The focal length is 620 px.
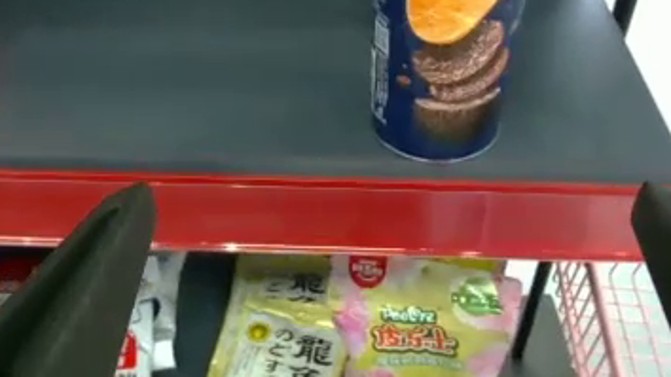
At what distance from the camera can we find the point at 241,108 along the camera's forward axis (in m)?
0.344

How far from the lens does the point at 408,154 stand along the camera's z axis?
306mm

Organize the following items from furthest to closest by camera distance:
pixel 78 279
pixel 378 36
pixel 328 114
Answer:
pixel 328 114 > pixel 378 36 > pixel 78 279

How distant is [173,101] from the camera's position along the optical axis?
35.3cm

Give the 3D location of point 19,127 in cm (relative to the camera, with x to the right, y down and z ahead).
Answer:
(-17.2, -3.2, 34.0)

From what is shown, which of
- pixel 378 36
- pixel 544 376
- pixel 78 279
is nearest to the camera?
pixel 78 279

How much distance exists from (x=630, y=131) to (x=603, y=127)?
0.52 inches

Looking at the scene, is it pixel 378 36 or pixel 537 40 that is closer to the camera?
pixel 378 36

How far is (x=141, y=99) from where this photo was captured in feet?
1.170

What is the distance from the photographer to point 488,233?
0.307 m

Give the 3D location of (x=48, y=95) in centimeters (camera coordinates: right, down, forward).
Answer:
(-16.7, -5.3, 36.4)

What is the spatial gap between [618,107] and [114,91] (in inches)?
11.12

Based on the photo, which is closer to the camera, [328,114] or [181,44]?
[328,114]

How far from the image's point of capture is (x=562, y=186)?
298 millimetres

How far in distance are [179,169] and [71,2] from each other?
0.225 meters

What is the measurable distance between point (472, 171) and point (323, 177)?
0.073m

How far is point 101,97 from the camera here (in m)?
0.360

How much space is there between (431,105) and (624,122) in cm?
11.7

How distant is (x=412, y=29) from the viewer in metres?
0.257

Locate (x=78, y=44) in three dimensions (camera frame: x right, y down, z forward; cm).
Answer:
(-16.7, -9.3, 40.9)

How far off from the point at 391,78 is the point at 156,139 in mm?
128

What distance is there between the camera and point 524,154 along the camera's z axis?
0.306 meters

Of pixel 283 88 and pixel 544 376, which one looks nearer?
pixel 283 88
